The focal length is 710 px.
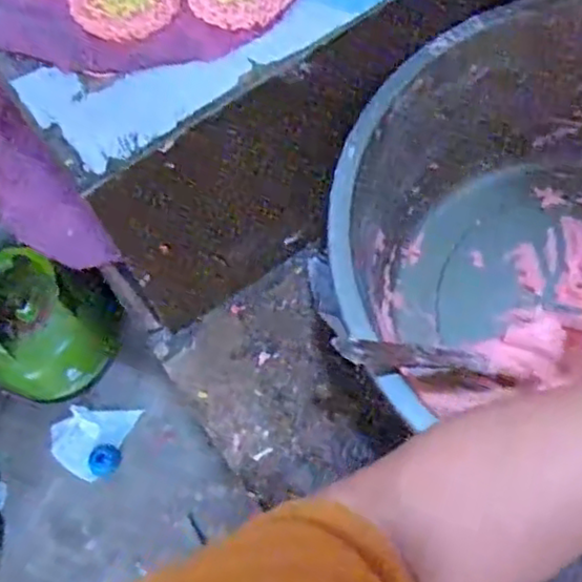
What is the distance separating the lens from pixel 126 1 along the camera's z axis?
0.49 metres

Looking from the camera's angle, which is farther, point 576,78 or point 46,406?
point 46,406

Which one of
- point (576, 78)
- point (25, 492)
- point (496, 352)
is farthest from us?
point (25, 492)

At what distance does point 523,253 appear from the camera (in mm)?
649

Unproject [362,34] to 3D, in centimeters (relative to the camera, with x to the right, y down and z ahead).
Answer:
(5.1, -18.1, 49.1)

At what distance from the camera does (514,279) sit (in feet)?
2.09

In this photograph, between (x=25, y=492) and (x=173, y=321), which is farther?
(x=25, y=492)

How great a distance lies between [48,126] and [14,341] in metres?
0.99

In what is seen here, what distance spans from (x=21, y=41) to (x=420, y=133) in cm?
31.1

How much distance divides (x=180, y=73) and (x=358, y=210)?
0.536ft

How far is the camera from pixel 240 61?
0.47 metres

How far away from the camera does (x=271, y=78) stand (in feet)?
1.53

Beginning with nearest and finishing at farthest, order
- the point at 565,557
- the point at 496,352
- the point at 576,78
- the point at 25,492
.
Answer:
the point at 565,557 < the point at 496,352 < the point at 576,78 < the point at 25,492

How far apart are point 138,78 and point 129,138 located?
2.03 inches

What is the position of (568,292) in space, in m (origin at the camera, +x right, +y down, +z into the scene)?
(0.244, 0.001, 0.620)

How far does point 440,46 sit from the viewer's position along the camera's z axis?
0.54 metres

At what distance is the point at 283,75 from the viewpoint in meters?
0.47

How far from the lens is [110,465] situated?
4.506ft

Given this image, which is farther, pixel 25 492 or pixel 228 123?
pixel 25 492

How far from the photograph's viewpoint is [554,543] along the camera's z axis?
0.31 m

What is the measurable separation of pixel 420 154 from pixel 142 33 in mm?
246

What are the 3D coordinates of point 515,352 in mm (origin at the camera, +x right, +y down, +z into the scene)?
(171, 47, 538)

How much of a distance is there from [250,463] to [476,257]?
10.81 inches
